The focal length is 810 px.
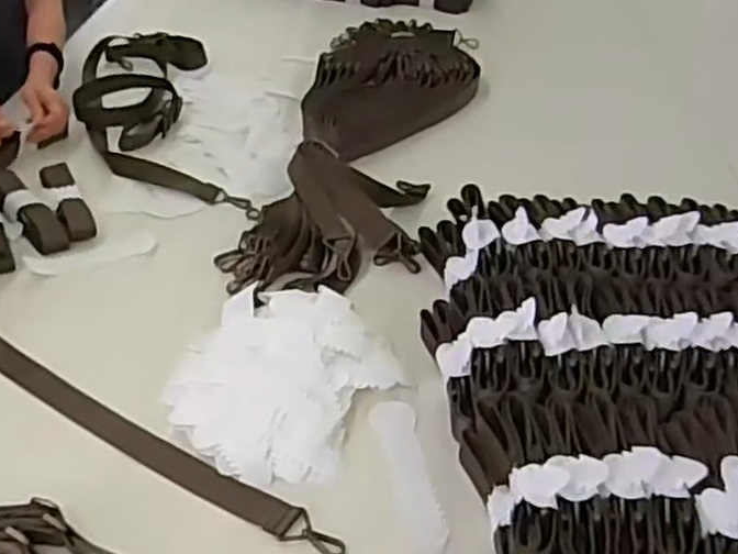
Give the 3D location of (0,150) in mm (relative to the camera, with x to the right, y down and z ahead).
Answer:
(-562, -194, 1211)

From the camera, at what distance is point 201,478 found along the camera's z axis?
792mm

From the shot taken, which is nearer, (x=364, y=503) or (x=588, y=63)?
(x=364, y=503)

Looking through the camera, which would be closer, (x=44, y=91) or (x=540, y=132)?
(x=44, y=91)

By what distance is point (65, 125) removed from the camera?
127.7 centimetres

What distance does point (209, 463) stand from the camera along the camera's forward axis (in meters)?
0.806

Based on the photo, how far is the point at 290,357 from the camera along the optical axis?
895 millimetres

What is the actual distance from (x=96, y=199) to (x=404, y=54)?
0.740 metres

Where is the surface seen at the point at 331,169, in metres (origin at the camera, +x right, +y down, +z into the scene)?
(-0.055, -0.155, 1.177)

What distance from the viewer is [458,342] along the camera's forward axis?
35.62 inches

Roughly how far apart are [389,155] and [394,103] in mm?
181

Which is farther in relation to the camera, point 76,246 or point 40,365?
point 76,246

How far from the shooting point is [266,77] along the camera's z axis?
1550 mm

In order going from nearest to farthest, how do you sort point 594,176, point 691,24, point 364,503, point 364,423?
point 364,503
point 364,423
point 594,176
point 691,24

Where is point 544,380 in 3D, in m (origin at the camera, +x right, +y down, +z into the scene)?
(0.180, 0.107, 0.847)

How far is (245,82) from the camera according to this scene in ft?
4.955

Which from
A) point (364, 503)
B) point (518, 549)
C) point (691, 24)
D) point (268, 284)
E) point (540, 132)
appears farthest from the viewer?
point (691, 24)

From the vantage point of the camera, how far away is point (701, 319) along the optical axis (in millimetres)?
891

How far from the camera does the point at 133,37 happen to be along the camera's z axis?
1577 millimetres

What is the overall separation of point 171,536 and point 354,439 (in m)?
0.214

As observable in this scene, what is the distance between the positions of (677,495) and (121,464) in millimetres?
520

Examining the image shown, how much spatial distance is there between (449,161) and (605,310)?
0.451 metres

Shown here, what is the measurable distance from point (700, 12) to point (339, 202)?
4.609ft
